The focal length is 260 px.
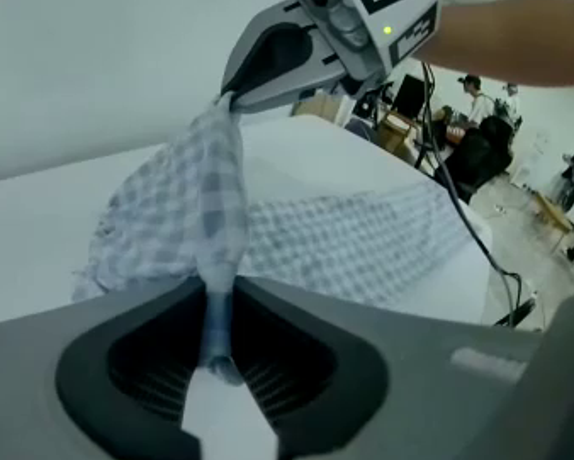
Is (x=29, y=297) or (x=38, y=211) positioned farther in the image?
(x=38, y=211)

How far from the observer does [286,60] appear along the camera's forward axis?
206 millimetres

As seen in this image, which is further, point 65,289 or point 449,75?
point 449,75

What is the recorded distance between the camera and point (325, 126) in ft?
2.373

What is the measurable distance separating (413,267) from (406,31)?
1.180 ft

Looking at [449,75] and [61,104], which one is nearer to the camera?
[61,104]

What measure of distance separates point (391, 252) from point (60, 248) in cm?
47.3

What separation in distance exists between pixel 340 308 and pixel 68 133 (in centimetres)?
48.2

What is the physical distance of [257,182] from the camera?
0.449m

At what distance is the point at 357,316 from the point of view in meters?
0.086

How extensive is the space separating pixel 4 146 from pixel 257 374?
474mm

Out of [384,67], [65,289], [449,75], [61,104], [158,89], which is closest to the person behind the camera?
[384,67]

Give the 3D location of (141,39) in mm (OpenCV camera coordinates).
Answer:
(-241, -321, 310)

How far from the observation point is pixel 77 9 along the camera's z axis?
0.637ft

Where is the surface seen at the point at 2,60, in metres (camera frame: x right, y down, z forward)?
(-0.380, -0.206, 0.157)

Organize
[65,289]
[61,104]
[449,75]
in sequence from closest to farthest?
[65,289]
[61,104]
[449,75]

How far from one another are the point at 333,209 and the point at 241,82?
30.8 cm

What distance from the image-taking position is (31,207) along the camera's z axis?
9.68 inches

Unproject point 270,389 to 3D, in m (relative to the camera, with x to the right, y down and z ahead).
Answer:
(-0.004, 0.063, 0.100)

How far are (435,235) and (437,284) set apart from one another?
0.123 m

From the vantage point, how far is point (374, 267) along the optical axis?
40.0 cm

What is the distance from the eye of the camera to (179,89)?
446 millimetres

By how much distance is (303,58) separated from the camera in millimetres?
185
